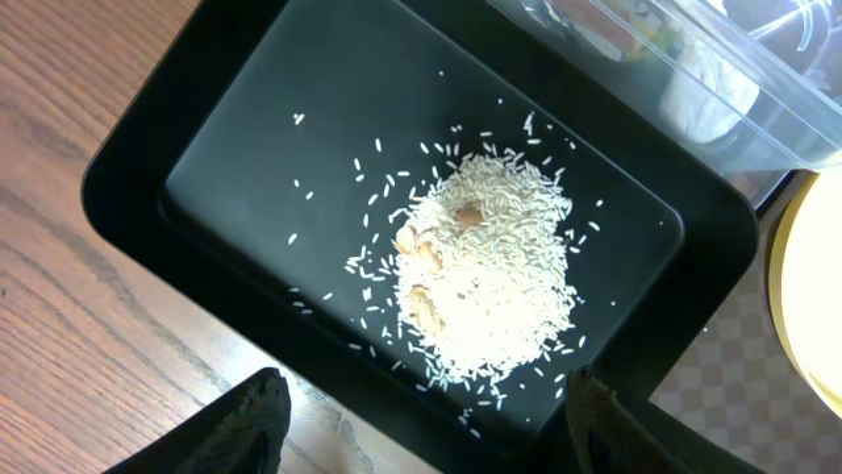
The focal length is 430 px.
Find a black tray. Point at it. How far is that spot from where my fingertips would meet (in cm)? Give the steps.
Where the fingertips would meet: pixel (420, 389), depth ~ 9.5 cm
Black tray: pixel (198, 204), depth ~ 22.7 cm
Ahead = object depth - fingertip depth = 22.7 - 9.5 = 13.2 cm
Right of the fingertips ~ -12.0 cm
Down from the fingertips ~ -5.1 cm
Total distance = sqrt(ahead**2 + right**2 + down**2) = sqrt(13.2**2 + (-12.0)**2 + (-5.1)**2) = 18.6 cm
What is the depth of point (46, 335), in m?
0.23
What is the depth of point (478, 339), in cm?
23.1
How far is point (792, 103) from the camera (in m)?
0.14
